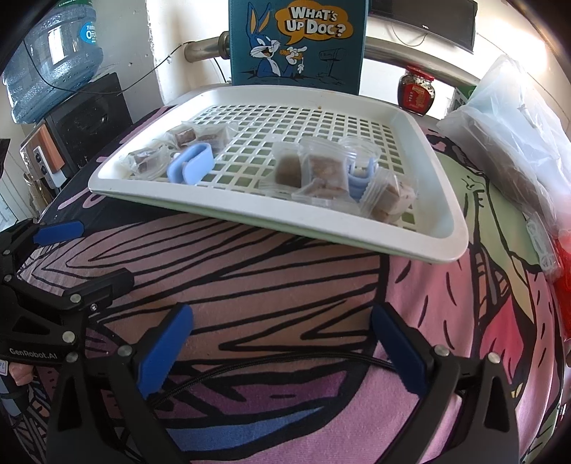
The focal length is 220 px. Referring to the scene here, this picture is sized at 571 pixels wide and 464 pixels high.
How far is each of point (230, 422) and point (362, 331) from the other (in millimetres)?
84

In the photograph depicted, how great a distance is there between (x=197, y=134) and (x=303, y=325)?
20.0cm

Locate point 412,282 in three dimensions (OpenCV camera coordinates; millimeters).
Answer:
(83, 26, 121)

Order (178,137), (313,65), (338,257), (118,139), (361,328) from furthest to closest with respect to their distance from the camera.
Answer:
(313,65)
(118,139)
(178,137)
(338,257)
(361,328)

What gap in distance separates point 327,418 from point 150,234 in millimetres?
167

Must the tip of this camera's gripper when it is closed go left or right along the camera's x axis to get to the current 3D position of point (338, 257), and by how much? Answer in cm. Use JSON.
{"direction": "right", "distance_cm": 3.3}

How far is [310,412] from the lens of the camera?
8.1 centimetres

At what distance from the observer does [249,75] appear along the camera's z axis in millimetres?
342

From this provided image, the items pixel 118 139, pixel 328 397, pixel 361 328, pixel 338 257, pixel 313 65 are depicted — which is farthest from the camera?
pixel 313 65

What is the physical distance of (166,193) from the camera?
0.382 ft

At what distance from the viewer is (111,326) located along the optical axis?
0.102 m

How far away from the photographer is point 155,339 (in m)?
0.071

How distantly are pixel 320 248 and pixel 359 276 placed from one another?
0.100ft

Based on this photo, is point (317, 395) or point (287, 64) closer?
point (317, 395)

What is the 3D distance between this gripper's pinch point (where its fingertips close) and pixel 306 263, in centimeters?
2.7

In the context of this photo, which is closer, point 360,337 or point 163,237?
point 360,337

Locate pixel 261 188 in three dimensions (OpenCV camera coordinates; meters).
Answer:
(-0.015, -0.035, 0.143)

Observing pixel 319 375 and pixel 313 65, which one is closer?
pixel 319 375

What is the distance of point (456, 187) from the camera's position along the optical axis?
18.1cm

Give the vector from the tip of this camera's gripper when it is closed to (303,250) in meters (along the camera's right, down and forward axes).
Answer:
(0.012, -0.031, 0.008)

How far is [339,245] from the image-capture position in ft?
0.455

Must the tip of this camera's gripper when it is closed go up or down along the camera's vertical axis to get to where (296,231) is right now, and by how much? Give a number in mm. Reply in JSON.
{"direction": "up", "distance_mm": 41}

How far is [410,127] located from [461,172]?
0.315ft

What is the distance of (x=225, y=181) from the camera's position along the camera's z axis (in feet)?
0.531

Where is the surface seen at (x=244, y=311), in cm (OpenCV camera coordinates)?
(-2.1, 3.8, 11.4)

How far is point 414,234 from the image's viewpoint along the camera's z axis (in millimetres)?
100

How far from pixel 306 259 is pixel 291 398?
81 millimetres
